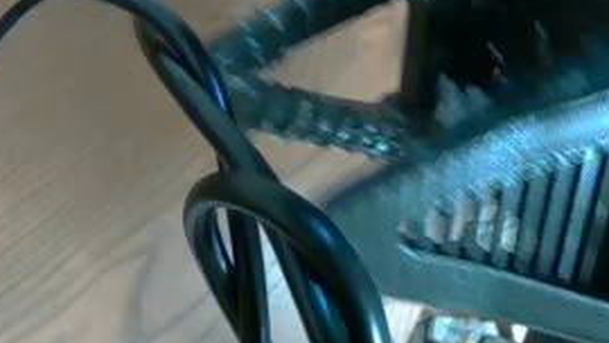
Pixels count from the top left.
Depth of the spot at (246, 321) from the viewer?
4.4 in
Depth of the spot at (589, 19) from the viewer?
5.8 in
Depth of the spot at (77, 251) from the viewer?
17.2 in
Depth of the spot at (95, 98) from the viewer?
18.2 in
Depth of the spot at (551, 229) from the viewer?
4.7 in
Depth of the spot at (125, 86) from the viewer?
19.0 in
